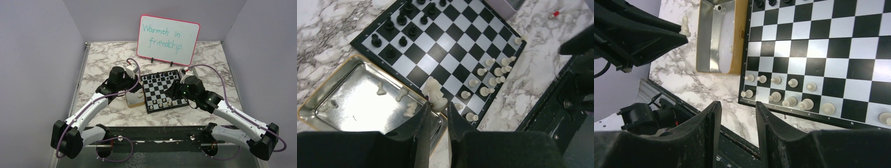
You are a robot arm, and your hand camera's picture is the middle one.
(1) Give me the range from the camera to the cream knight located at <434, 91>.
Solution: 13.7 cm
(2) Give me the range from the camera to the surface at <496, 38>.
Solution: 35.6 cm
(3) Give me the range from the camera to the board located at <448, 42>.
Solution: 31.4 cm
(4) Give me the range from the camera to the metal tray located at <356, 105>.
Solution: 25.9 cm
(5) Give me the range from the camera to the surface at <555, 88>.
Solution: 41.8 cm
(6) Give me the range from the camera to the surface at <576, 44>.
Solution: 18.2 cm
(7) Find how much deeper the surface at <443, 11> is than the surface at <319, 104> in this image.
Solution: 8.3 cm
